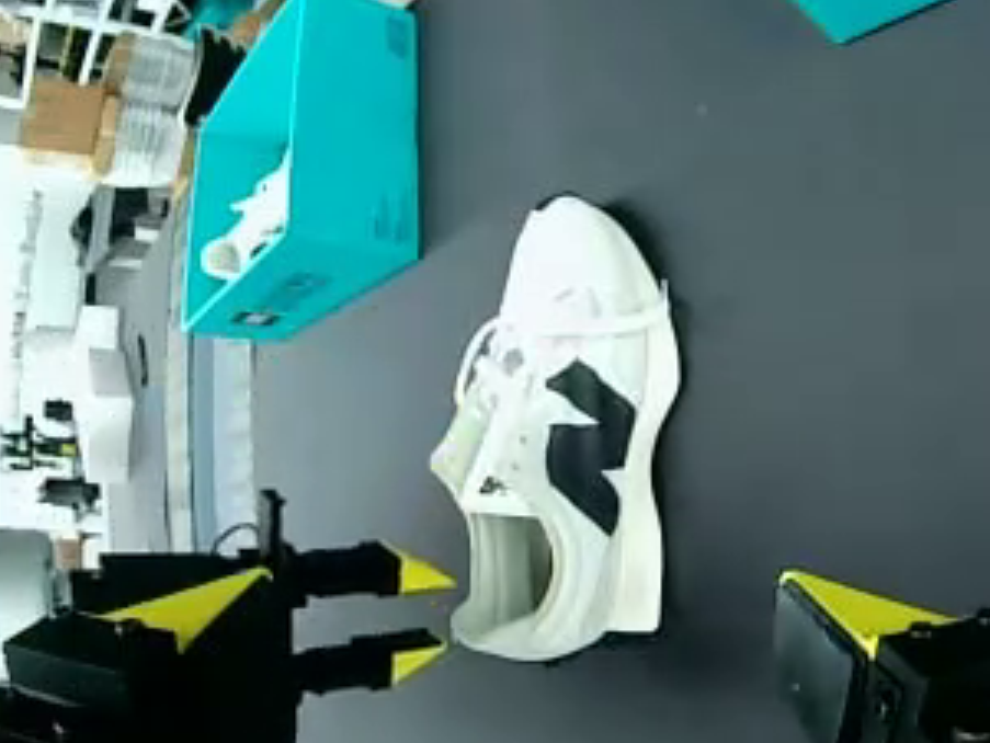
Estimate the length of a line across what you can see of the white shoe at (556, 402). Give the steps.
Physical size ≈ 28.0 cm
Edges: (536, 657), (573, 198)
Apparent size = √((573 - 536)² + (657 - 198)²) = 460 px
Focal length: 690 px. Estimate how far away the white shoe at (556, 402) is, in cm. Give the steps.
Depth = focal length · physical size / apparent size = 690 · 28.0 / 460 = 42.0 cm
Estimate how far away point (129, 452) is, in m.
1.829
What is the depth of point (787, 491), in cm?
35.2
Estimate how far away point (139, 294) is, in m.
1.895
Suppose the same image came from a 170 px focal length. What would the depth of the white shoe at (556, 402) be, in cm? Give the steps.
Depth = focal length · physical size / apparent size = 170 · 28.0 / 460 = 10.3 cm
